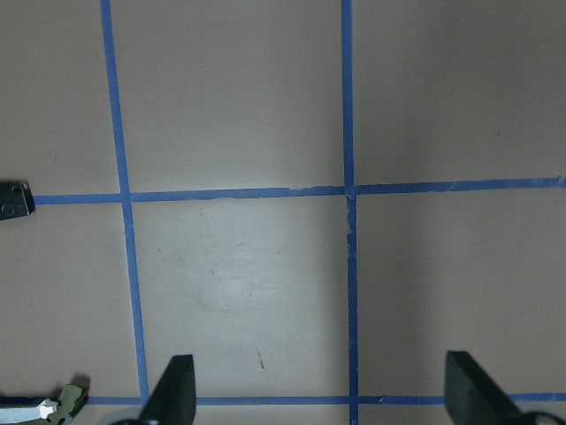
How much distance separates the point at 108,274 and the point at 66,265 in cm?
4.8

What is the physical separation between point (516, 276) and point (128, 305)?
1.388 feet

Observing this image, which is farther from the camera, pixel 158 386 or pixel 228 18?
pixel 228 18

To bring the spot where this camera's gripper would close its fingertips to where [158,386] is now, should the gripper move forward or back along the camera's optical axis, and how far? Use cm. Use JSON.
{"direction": "back", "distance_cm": 3.8}

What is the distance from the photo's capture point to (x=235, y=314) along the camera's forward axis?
45.7 cm

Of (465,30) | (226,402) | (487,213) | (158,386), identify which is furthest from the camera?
(226,402)

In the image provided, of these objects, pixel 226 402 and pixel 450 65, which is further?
pixel 226 402

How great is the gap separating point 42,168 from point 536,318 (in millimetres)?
556

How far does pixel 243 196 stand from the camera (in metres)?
0.434

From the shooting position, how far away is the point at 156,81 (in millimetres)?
420

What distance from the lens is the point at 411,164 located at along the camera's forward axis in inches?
16.57

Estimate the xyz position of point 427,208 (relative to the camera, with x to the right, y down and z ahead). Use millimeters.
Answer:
(148, -6, 427)

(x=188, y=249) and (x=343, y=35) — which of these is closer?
(x=343, y=35)

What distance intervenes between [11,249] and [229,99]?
29.7cm

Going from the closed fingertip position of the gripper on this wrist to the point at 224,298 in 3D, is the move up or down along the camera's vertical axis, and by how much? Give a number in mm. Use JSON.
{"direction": "down", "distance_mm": 36}

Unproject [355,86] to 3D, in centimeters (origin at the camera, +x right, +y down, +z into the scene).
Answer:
(7.0, -12.8, 41.1)

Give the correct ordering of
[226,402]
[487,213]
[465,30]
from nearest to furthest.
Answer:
[465,30] < [487,213] < [226,402]

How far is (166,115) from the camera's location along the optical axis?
16.74 inches

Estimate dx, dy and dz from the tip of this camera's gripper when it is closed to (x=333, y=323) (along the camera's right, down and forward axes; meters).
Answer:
(0.041, 0.063, 0.293)

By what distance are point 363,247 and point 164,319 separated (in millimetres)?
236

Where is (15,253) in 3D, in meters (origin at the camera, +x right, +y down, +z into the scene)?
(-0.302, 0.044, 0.458)

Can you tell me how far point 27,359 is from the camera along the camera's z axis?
1.571 feet

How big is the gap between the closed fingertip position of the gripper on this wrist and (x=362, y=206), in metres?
0.286

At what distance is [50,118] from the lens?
1.415 ft

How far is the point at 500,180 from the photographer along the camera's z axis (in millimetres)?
419

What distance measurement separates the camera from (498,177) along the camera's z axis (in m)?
0.419

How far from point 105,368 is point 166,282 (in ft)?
0.428
